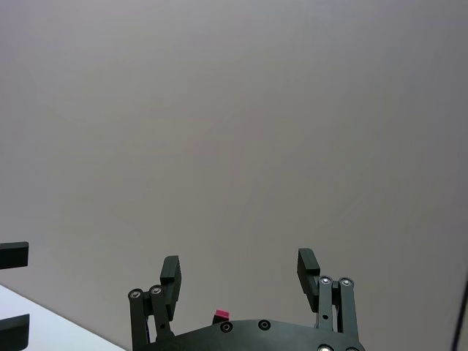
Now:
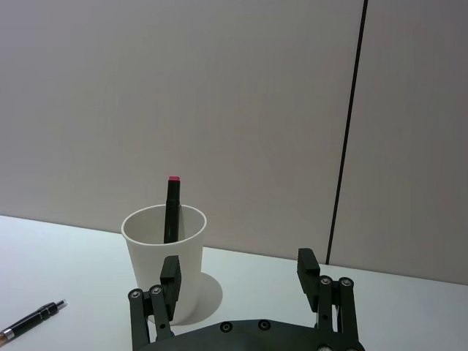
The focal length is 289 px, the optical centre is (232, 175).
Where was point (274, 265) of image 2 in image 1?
out of view
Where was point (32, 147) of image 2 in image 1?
[70, 222]
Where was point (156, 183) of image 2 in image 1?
[193, 302]
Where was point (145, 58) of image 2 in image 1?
[220, 158]
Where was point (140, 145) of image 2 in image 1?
[187, 252]
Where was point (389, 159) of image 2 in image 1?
out of view
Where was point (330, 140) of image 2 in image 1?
[447, 311]
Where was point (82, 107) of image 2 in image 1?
[136, 193]
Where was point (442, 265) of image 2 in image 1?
out of view
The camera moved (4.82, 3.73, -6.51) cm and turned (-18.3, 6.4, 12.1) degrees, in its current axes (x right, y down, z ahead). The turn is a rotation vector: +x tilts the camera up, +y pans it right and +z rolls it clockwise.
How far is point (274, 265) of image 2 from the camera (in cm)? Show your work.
Match in image 1: out of view, so can't triangulate
Estimated depth ≈ 40.6 cm
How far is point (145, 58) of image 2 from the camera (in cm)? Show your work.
Match in image 1: (220, 158)
Lens distortion: small
Without the rotation = (220, 158) rotated by (18.3, -6.4, -12.1) degrees = (171, 67)
Shift in x = 171 - 145 = 26 px
Pixels from centre = 171 - 232 = -61 px
Depth = (focal length * move right - pixels from centre * move ahead) / shift = (289 * 4.82 - (-61) * (-6.51)) / 26 = (1392.98 - 397.11) / 26 = 995.87 / 26 = 38.3 cm
